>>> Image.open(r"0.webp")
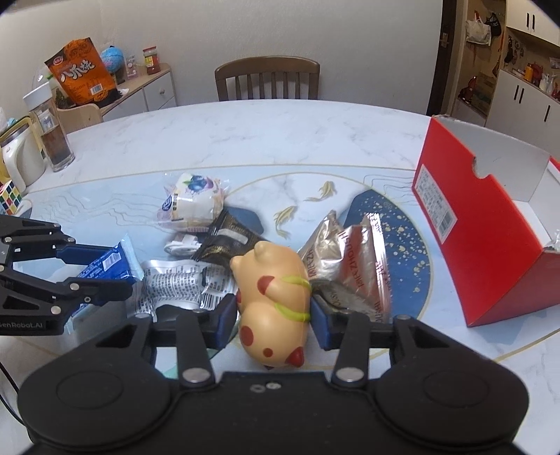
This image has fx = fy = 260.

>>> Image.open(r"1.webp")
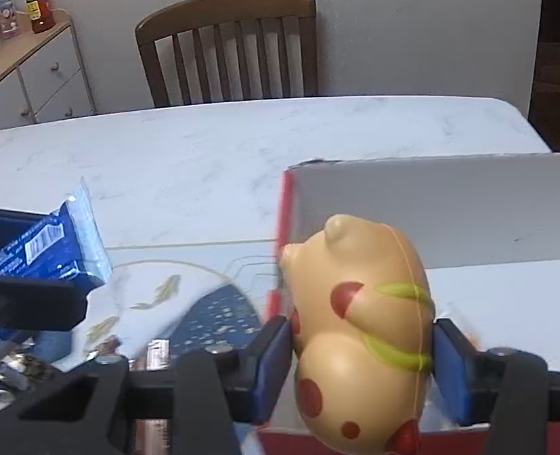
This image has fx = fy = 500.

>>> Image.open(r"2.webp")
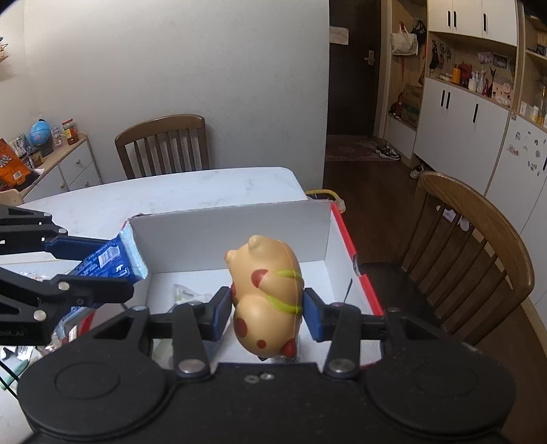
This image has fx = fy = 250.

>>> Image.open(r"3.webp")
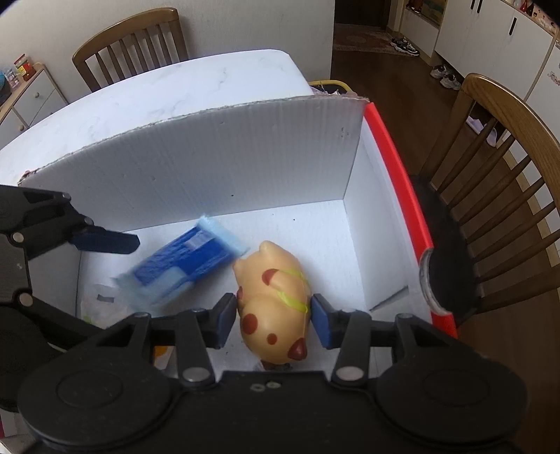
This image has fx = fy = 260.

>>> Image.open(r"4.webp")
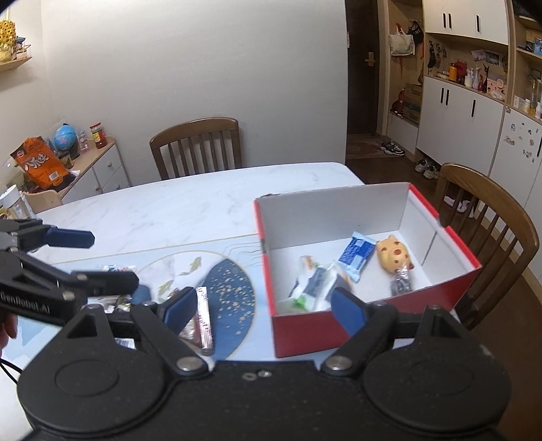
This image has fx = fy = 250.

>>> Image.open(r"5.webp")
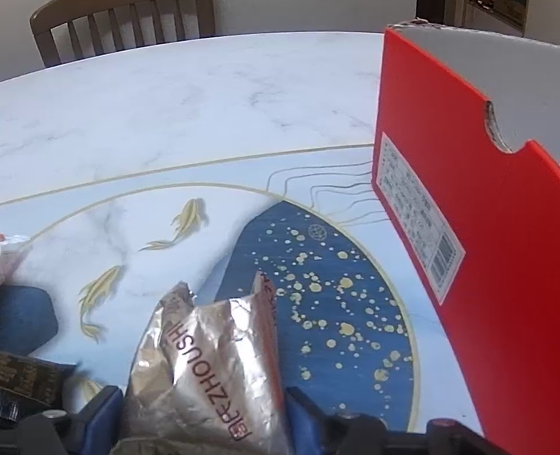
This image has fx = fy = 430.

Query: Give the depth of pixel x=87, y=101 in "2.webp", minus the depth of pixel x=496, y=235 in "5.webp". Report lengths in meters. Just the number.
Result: 0.780
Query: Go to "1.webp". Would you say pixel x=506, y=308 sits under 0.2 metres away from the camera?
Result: nope
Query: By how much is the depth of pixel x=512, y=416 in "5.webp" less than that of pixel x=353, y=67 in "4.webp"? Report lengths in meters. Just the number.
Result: 2.232
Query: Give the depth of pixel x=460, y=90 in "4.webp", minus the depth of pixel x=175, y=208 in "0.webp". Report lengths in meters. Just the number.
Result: 1.117
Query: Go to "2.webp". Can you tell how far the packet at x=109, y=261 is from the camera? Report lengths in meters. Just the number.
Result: 0.150
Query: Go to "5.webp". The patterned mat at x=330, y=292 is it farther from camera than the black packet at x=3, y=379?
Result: yep
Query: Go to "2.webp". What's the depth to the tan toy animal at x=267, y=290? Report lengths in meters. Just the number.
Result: 0.132
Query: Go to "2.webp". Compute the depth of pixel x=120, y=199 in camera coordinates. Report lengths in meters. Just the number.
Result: 0.561
